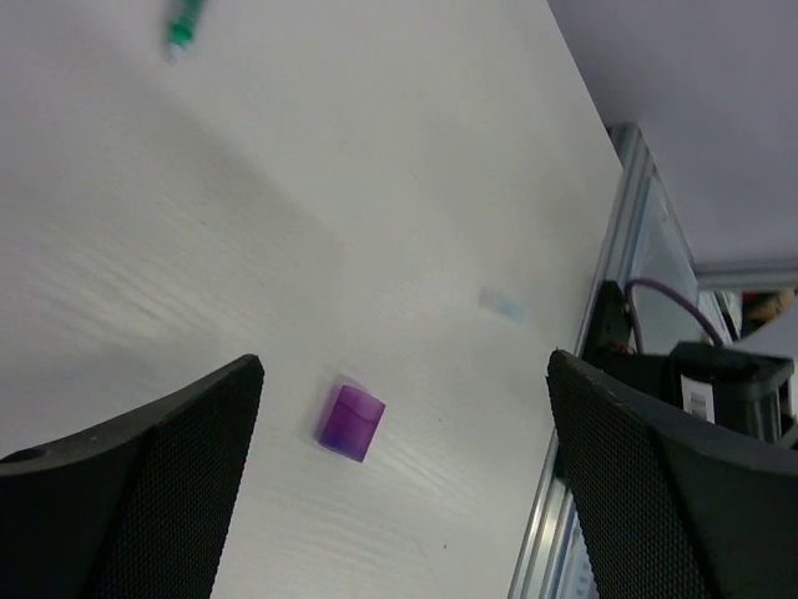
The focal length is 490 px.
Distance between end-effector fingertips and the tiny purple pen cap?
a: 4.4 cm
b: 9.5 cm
b: 9.5 cm

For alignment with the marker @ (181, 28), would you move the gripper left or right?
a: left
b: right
a: left

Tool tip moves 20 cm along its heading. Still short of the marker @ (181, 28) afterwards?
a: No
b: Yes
a: No

